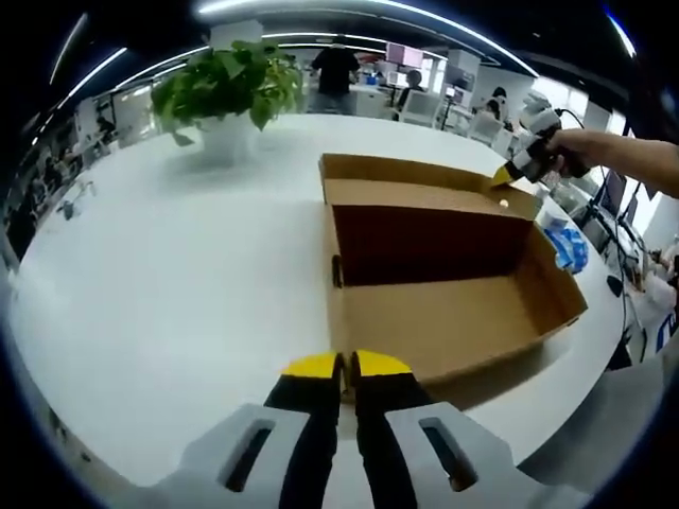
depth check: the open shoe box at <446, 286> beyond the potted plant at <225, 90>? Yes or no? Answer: no
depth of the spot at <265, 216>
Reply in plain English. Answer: 32.0 centimetres.
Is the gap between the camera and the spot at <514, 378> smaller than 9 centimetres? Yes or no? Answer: no
